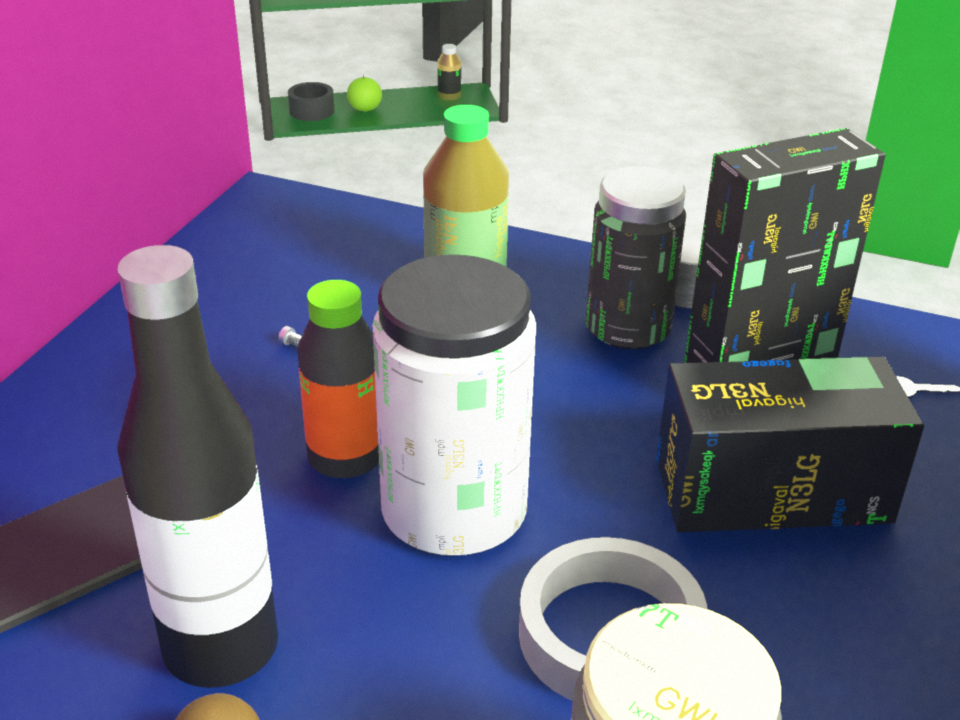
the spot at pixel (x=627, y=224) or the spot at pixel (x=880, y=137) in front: the spot at pixel (x=627, y=224)
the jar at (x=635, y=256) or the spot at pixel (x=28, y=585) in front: the spot at pixel (x=28, y=585)
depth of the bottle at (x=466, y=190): 815 mm
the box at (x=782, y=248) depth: 724 mm
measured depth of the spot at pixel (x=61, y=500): 715 mm
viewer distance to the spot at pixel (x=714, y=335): 758 mm
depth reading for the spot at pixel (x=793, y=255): 731 mm
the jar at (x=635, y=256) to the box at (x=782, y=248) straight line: 105 mm
